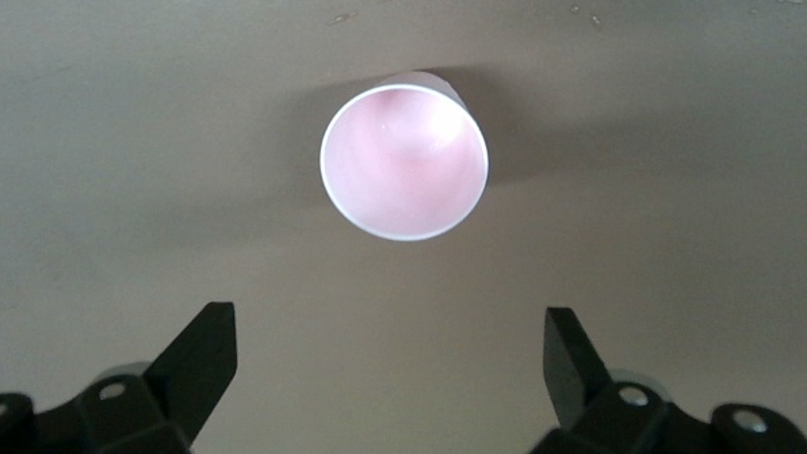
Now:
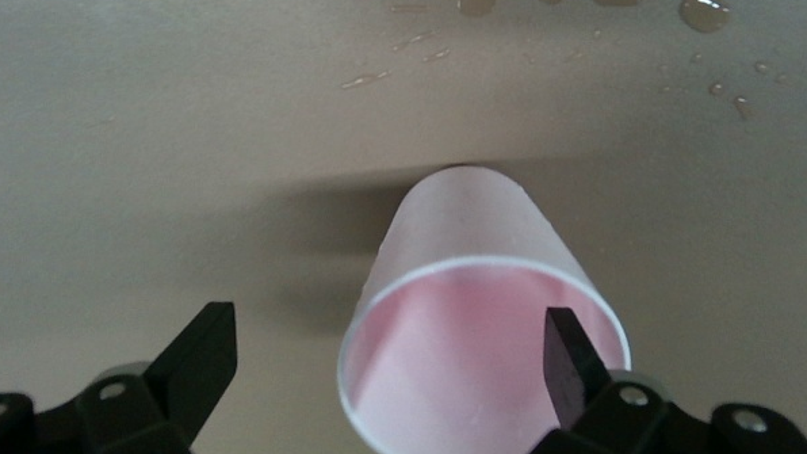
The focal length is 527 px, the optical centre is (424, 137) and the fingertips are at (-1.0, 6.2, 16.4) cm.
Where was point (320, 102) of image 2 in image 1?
[314, 35]
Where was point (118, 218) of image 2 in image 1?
[185, 127]
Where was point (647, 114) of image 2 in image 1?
[530, 30]
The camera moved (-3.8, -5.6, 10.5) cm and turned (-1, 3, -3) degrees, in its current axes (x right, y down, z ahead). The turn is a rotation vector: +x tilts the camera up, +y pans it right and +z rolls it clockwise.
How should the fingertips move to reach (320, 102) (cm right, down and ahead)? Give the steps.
Same point in image 1: (314, 35)
Lens distortion: small
With the camera's turn undone = (314, 35) rotated by (1, -3, 3) degrees = (290, 18)
Disparity in y = 18 − 102 = -84 px
Pixels from centre = 18 − 137 = -119 px
Depth = (focal length × move down − pixels from centre × move ahead) ÷ disparity = (527 × (-5.6) − (-119) × 10.5) ÷ (-84) = (-2951.2 − (-1249.5)) ÷ (-84) = -1701.7 ÷ (-84) = 20.3 cm
Right of the camera = (x − centre x) × depth ÷ focal length = (320 − 424) × 20.3 ÷ 527 = -4.0 cm
Down from the camera = (y − centre y) × depth ÷ focal length = (102 − 137) × 20.3 ÷ 527 = -1.3 cm
From the fingertips = (right, down, depth) − fingertips = (-4.0, -1.3, 20.3) − (-1.0, 6.2, 16.4) = (-3.0, -7.5, 3.9) cm
Is that point where the fingertips would close? no
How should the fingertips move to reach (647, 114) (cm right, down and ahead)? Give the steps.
Same point in image 1: (530, 30)
Lens distortion: small
With the camera's turn undone = (530, 30) rotated by (1, -3, 3) degrees = (508, 26)
Disparity in x = 508 − 647 = -139 px
Pixels from centre = 508 − 424 = 84 px
Depth = (focal length × move right − pixels from centre × move ahead) ÷ disparity = (527 × (-3.8) − 84 × 10.5) ÷ (-139) = (-2002.6 − 882) ÷ (-139) = -2884.6 ÷ (-139) = 20.8 cm
Right of the camera = (x − centre x) × depth ÷ focal length = (647 − 424) × 20.8 ÷ 527 = 8.8 cm
Down from the camera = (y − centre y) × depth ÷ focal length = (114 − 137) × 20.8 ÷ 527 = -0.9 cm
From the fingertips = (right, down, depth) − fingertips = (8.8, -0.9, 20.8) − (-1.0, 6.2, 16.4) = (9.8, -7.1, 4.4) cm
Is that point where the fingertips would close? no
